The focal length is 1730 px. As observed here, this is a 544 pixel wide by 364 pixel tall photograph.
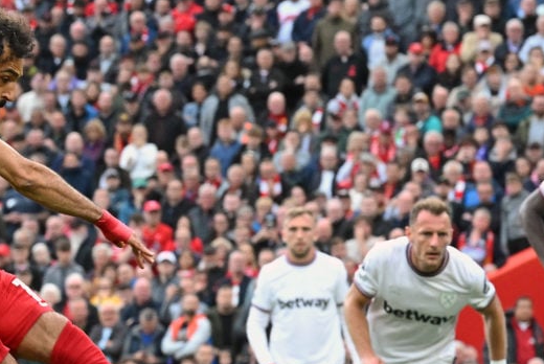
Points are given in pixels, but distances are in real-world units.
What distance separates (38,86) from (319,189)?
5.61m

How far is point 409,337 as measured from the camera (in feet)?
35.8

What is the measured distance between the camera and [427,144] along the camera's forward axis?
19.8m

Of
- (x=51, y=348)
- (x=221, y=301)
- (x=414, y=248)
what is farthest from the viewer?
(x=221, y=301)

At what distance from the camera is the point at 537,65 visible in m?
20.3

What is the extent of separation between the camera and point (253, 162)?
68.9 feet

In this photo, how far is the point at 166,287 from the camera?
19940mm

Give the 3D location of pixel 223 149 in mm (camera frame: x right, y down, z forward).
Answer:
(-613, -415, 21830)

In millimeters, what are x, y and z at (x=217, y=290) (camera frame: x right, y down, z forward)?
(-614, 1211, 19336)

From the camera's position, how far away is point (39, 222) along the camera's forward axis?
72.7ft

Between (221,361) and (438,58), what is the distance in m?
5.37

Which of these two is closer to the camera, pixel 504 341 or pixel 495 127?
pixel 504 341

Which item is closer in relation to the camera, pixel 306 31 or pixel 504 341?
pixel 504 341

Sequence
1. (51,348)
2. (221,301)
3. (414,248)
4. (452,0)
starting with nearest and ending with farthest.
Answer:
(51,348) < (414,248) < (221,301) < (452,0)

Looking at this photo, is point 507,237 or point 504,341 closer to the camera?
point 504,341

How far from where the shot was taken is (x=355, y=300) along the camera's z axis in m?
10.7

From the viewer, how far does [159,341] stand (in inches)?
756

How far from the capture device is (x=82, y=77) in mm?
24999

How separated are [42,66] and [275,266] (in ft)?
40.6

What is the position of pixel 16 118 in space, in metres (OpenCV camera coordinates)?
(-3.53, -0.88, 23.84)

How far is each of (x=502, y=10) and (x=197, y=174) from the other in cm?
442

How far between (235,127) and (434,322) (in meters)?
11.4

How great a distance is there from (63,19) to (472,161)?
340 inches
